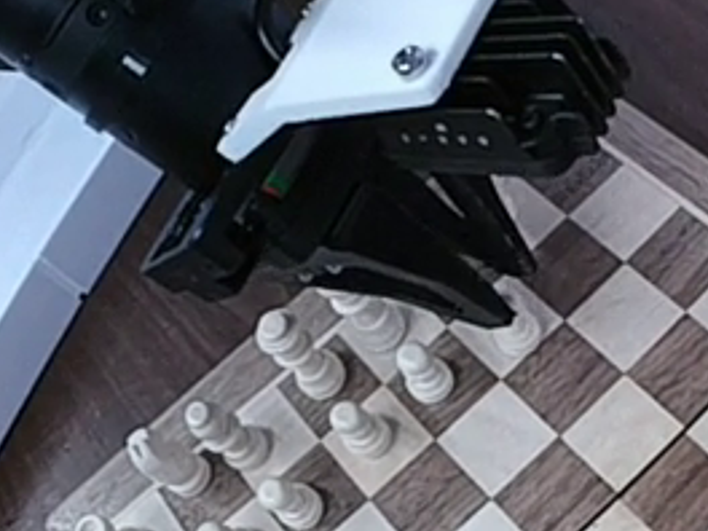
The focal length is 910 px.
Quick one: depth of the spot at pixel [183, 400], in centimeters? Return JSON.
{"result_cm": 35}
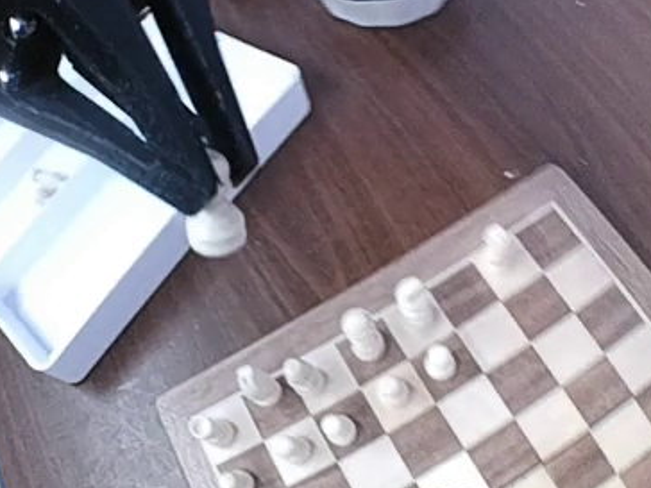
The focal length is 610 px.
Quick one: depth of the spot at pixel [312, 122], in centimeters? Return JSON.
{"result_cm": 44}
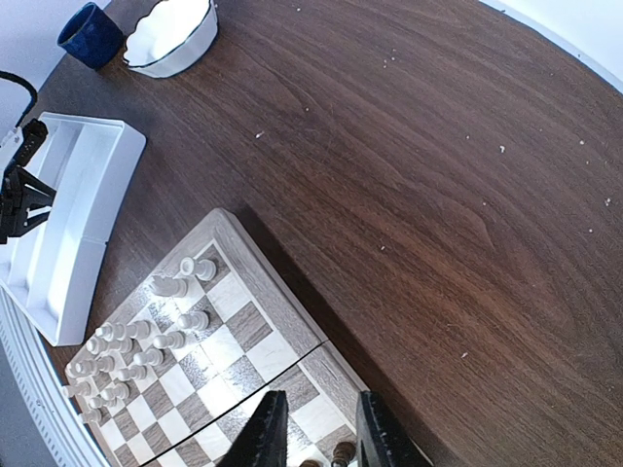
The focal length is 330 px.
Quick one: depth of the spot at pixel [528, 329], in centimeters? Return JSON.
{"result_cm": 21}
